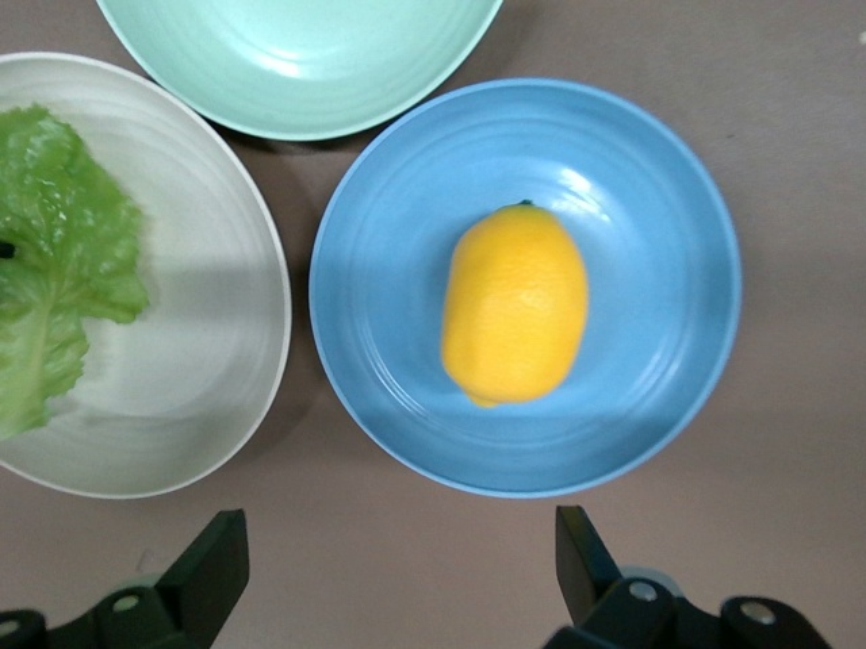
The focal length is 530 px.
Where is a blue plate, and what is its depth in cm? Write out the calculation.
Location: (650, 203)
Opposite edges: (309, 287), (742, 287)
Size in pixels = 742 − 309 = 433 px
Actual size ≈ 19.5 cm
Distance = focal length × actual size ÷ size in pixels = 530 × 19.5 ÷ 433 = 23.9 cm
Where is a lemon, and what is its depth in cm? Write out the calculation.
Location: (514, 304)
Opposite edges: (506, 402), (526, 202)
Size in pixels = √((526 − 506)² + (402 − 202)²) = 201 px
Actual size ≈ 8.5 cm
Distance = focal length × actual size ÷ size in pixels = 530 × 8.5 ÷ 201 = 22.4 cm
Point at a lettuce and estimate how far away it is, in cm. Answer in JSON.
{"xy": [61, 257], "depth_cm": 24.7}
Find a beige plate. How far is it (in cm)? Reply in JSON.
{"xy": [203, 338], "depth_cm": 28.4}
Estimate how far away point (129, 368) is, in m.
0.29
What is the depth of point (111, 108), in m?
0.24
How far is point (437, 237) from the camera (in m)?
0.25
